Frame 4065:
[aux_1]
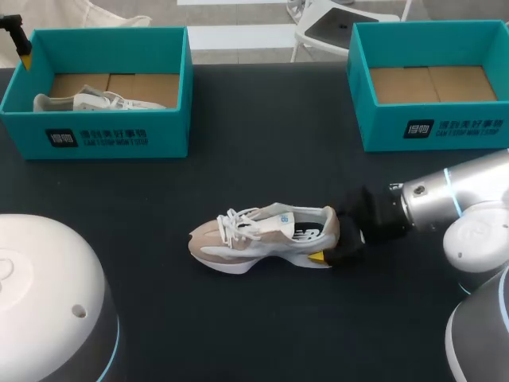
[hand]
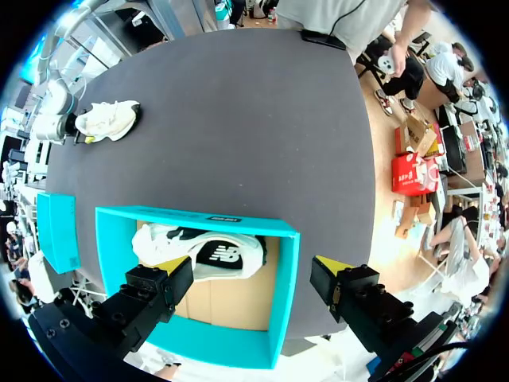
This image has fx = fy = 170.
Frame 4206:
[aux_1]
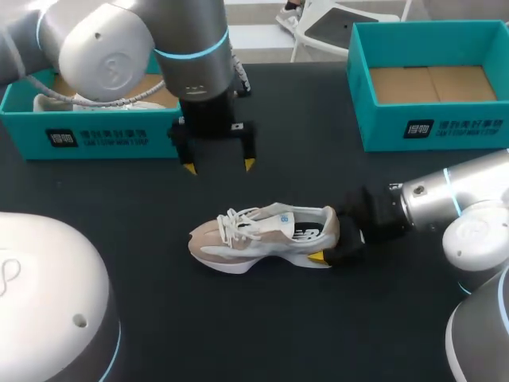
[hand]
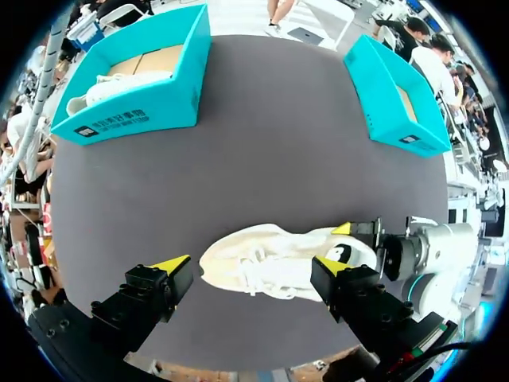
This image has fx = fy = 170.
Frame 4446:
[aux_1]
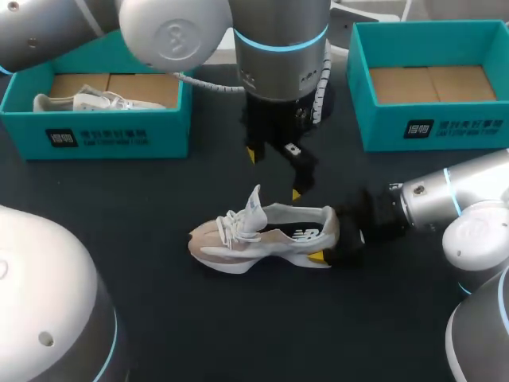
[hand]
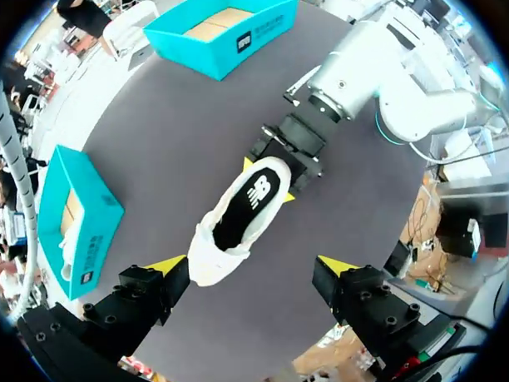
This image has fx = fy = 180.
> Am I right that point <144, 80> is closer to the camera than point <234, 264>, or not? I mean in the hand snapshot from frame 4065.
no
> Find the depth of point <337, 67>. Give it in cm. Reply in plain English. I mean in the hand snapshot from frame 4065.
It's roughly 35.5 cm from the lens.
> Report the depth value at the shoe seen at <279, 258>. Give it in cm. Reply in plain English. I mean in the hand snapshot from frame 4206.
It's roughly 21.0 cm from the lens.
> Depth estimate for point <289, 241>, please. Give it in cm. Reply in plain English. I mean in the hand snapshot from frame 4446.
It's about 36.3 cm away.
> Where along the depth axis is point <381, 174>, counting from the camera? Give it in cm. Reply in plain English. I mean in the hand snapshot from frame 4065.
I'd say 105.1 cm.
